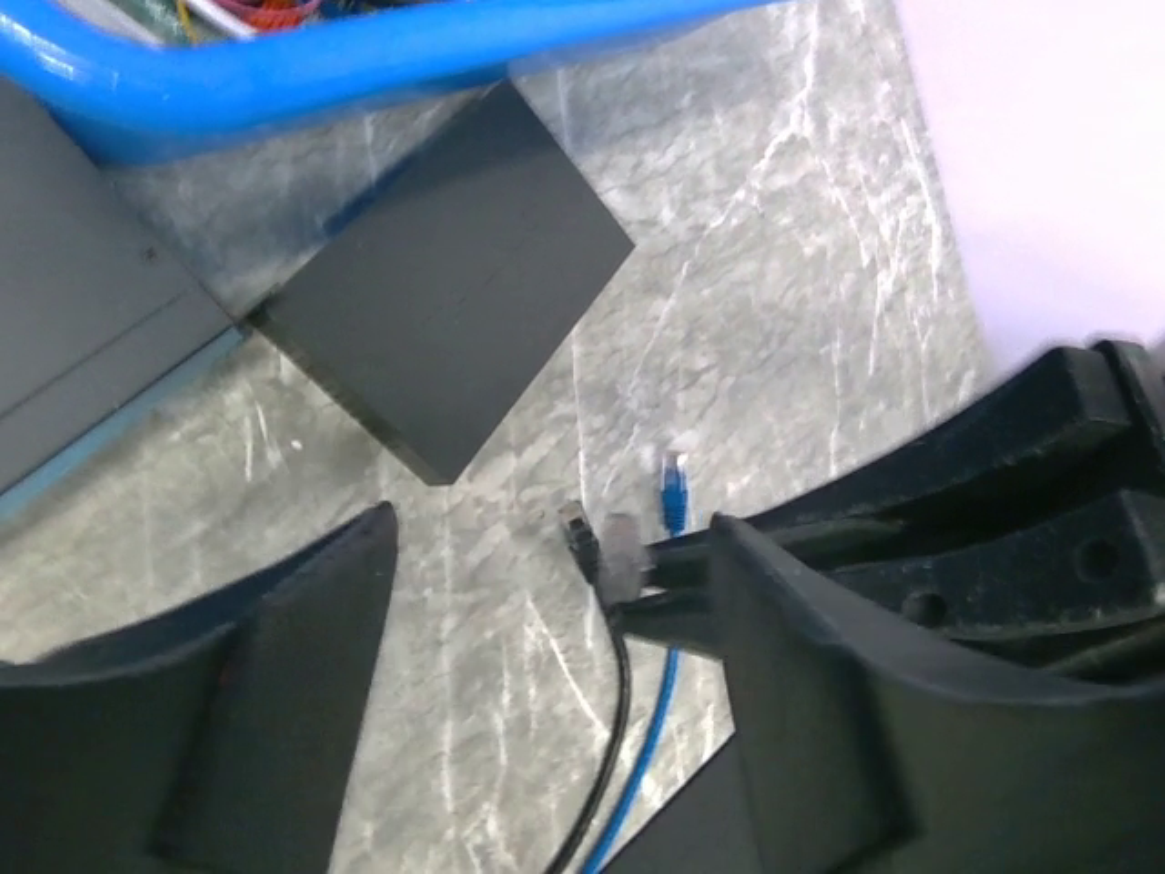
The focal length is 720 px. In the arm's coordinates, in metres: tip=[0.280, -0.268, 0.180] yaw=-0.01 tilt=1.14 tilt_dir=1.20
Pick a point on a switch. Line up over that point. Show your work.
Switch: at (448, 310)
Going straight down, the gripper lands at: (309, 527)
Gap right in the picture ≈ 0.042 m
Gap up in the picture ≈ 0.090 m
Picture right, in the arm's axes = (cos(yaw), sin(yaw)) = (cos(-0.01), sin(-0.01)) = (1.000, -0.010)
Picture up, in the arm's axes = (-sin(yaw), cos(yaw)) = (0.010, 1.000)
Move = gap right × picture right + gap up × picture up = 0.042 × (1.000, -0.010) + 0.090 × (0.010, 1.000) = (0.043, 0.090) m
New position = tip + move = (0.280, -0.268) + (0.043, 0.090) = (0.323, -0.178) m
Length of the move = √(0.043² + 0.090²) = 0.100 m
Lined up to begin with (within 0.02 m)? 0.100 ≥ 0.02, so no
